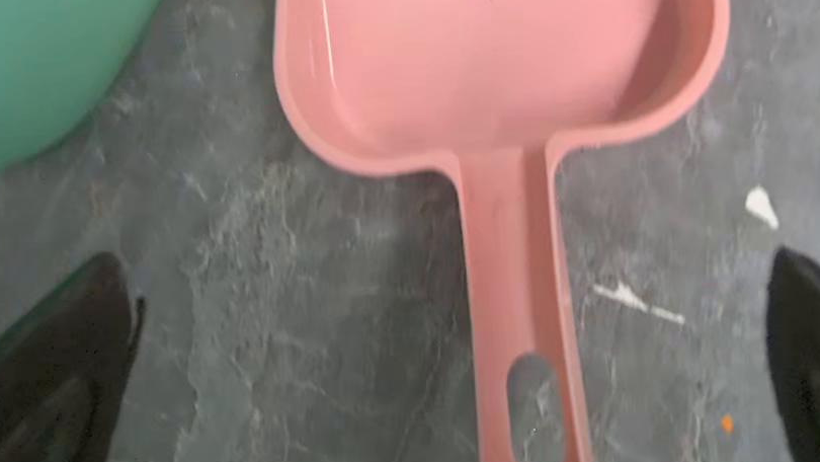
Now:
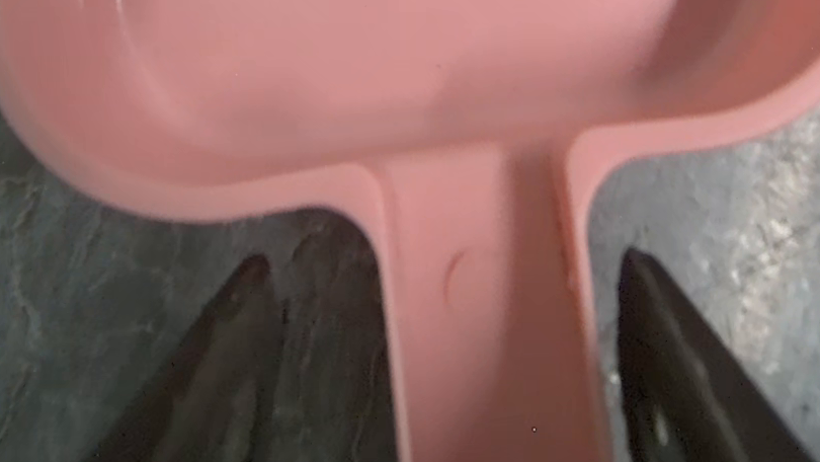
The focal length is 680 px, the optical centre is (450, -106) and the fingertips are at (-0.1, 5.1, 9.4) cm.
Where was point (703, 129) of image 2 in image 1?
[615, 132]
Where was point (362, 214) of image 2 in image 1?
[450, 172]
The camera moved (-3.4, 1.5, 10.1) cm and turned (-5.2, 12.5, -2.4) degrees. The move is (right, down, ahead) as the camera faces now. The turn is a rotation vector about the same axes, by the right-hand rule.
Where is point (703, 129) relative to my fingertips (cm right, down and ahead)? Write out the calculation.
Match in image 1: (615, 132)
Lens distortion: small
With the camera's turn undone = (615, 132) rotated by (5.2, -12.5, 2.4) degrees = (453, 63)
Shift in x = 453 - 703 = -250 px
Pixels from centre = 453 - 450 = 3 px
Depth = (focal length · move right - pixels from centre · move ahead) / shift = (680 · (-3.4) - 3 · 10.1) / (-250) = (-2312 - 30.3) / (-250) = -2342.3 / (-250) = 9.4 cm
Right of the camera ≈ 3.5 cm
Down from the camera ≈ 3.0 cm
Offset = (right, down, depth) - fingertips = (3.5, 3.0, 9.4) - (-0.1, 5.1, 9.4) = (3.6, -2.1, 0.0) cm
Between the fingers? no
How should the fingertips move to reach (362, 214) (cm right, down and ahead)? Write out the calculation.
Match in image 1: (450, 172)
Lens distortion: small, but non-square pixels can throw off triangulation
Estimated depth ≈ 8.6 cm
Right of the camera ≈ -1.1 cm
Down from the camera ≈ 3.8 cm
Offset = (right, down, depth) - fingertips = (-1.1, 3.8, 8.6) - (-0.1, 5.1, 9.4) = (-1.0, -1.3, -0.8) cm
Between the fingers? maybe
